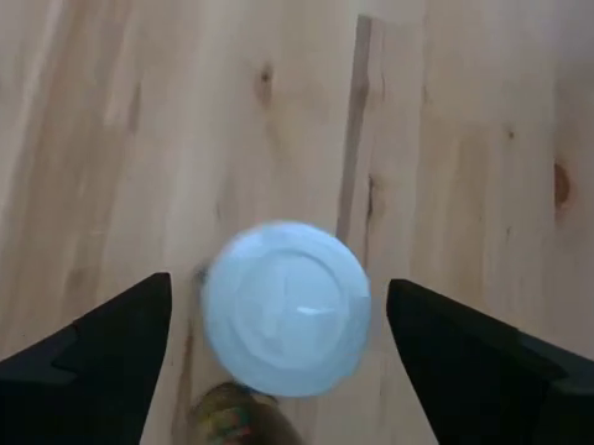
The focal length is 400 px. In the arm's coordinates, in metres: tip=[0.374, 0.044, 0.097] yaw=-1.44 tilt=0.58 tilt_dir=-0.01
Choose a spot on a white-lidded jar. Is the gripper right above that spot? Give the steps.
White-lidded jar: at (286, 304)
Going straight down, the gripper lands at: (282, 294)
Offset right in the image: about 0.000 m
Offset up in the image: about -0.003 m
Image right, in the arm's axes = (cos(yaw), sin(yaw)) = (cos(-1.44), sin(-1.44)) = (0.130, -0.991)
Image up, in the arm's axes = (-sin(yaw), cos(yaw)) = (0.991, 0.130)
Move = offset right * image right + offset up * image up = 0.000 * (0.130, -0.991) + (-0.003) * (0.991, 0.130) = (-0.003, 0.000) m
Goal = tip + move = (0.374, 0.044) + (-0.003, 0.000) = (0.371, 0.044) m
Length of the move = sqrt((-0.003)^2 + 0.000^2) = 0.003 m
Lined up (within 0.02 m)? 0.003 < 0.02, so yes
